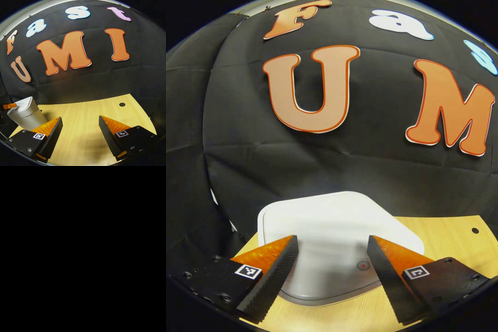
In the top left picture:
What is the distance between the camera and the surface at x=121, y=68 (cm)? 51.8 centimeters
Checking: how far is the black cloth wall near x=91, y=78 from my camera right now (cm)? 56.0 centimeters
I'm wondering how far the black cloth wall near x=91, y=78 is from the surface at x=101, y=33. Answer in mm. 405 millimeters
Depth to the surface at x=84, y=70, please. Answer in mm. 528 millimeters
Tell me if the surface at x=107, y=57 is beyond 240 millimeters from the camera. yes
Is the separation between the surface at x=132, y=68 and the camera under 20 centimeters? no
